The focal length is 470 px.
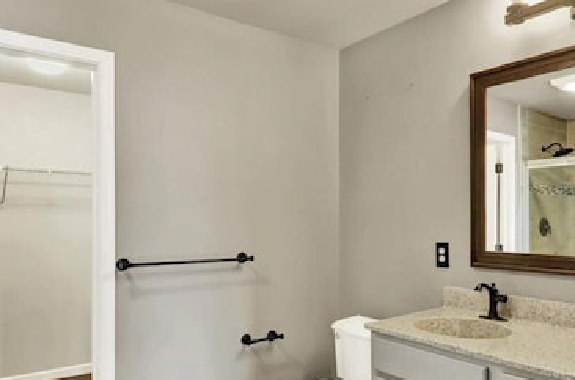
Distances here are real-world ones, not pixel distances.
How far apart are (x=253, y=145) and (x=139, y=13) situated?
2.78 feet

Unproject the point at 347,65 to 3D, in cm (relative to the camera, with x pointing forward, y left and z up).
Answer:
(301, -40, 79)

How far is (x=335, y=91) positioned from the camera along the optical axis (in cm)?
307

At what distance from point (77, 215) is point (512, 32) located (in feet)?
12.1

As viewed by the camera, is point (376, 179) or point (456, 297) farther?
point (376, 179)

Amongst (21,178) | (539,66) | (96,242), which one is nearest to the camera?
(539,66)

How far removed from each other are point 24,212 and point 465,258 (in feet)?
11.5

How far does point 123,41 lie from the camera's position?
240cm

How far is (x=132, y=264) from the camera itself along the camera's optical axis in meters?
2.32

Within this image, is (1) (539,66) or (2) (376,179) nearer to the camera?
(1) (539,66)

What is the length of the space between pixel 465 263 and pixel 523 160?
569 millimetres

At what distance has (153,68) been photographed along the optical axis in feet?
8.07

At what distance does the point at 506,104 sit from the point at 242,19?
58.8 inches

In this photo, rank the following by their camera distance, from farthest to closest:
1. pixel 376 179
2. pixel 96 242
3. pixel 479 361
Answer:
pixel 376 179
pixel 96 242
pixel 479 361

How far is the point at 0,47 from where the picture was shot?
7.06 ft

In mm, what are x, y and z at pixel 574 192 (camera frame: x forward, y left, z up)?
(1809, -1203, -8)

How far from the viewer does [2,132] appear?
406cm

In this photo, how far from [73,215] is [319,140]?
2434 mm

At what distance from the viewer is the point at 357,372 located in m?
2.38

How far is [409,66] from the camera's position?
2561 mm

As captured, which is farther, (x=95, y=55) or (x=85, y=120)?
(x=85, y=120)

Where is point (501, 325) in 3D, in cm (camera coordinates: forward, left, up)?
(183, -91, -57)

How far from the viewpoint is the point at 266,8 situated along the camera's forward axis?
2.54 metres
